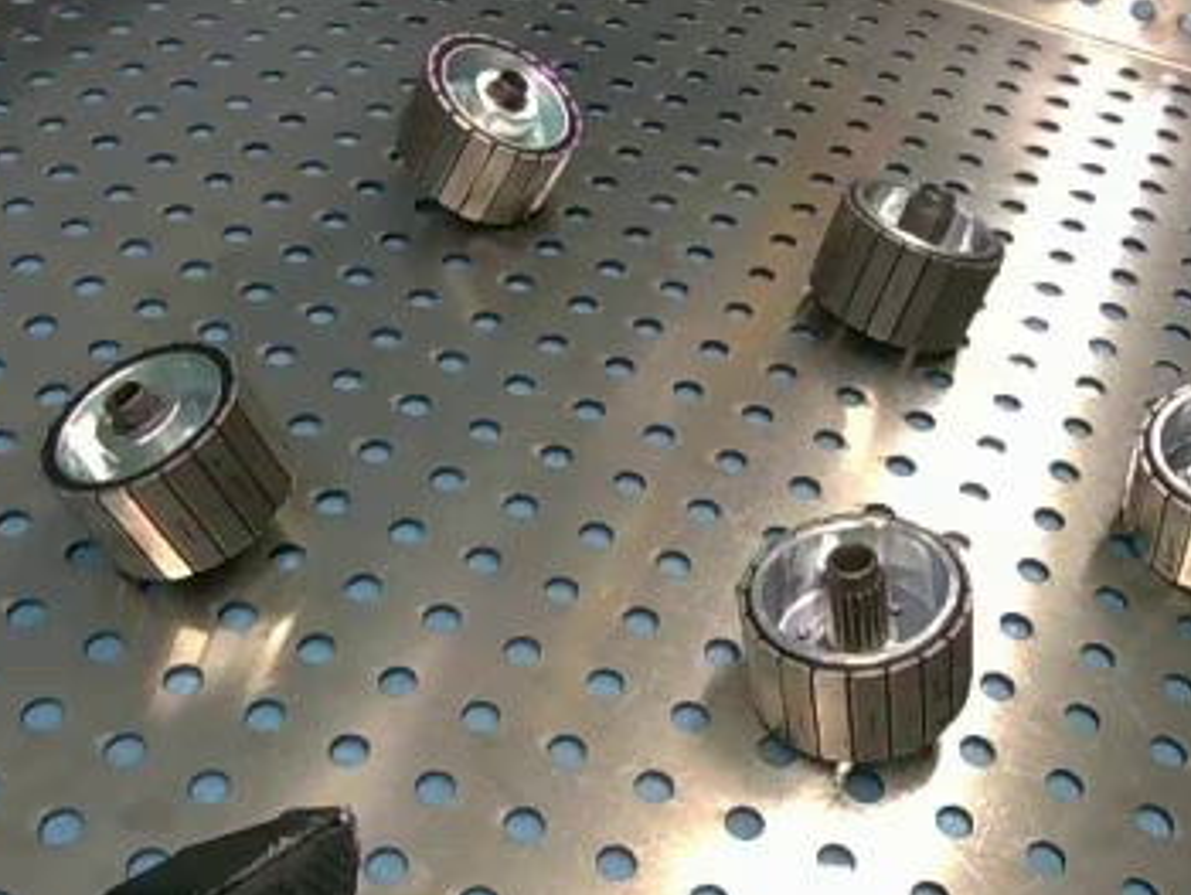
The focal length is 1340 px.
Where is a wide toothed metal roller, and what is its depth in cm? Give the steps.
Location: (491, 131)
Endpoints: (414, 95), (560, 168)
Size in the image = √((560 - 414)² + (168 - 95)²) = 163 px
Physical size ≈ 3.8 cm
Distance = focal length · physical size / size in the image = 1340 · 3.8 / 163 = 31.2 cm
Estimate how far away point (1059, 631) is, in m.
0.264
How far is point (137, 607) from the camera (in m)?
0.246
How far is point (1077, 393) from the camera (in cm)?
31.3
